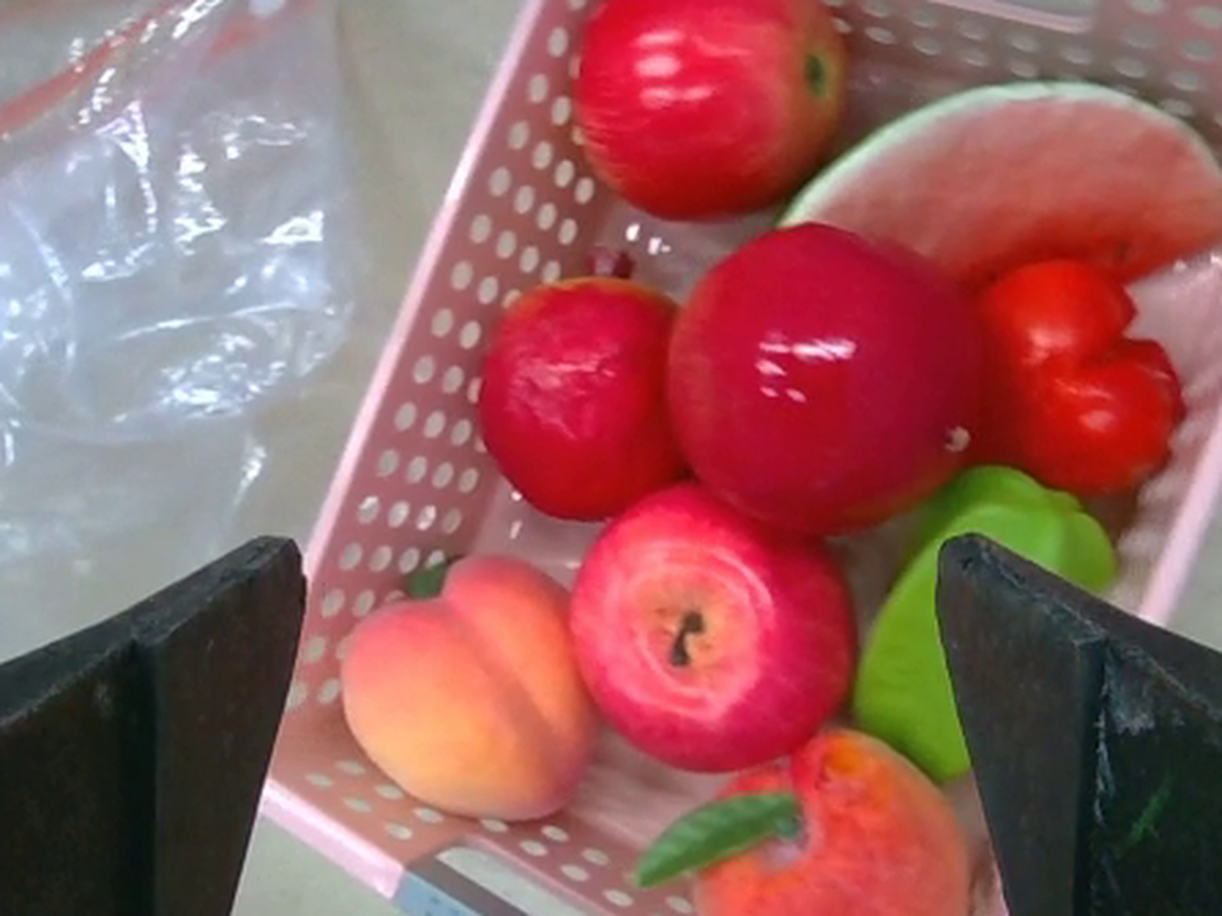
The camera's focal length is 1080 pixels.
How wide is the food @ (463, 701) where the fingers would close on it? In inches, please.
2.6 inches

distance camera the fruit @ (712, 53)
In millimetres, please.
286 millimetres

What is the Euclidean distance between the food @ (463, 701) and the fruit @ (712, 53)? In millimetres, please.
186 millimetres

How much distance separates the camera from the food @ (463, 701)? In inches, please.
11.5 inches

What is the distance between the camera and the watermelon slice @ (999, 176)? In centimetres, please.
28.4 centimetres

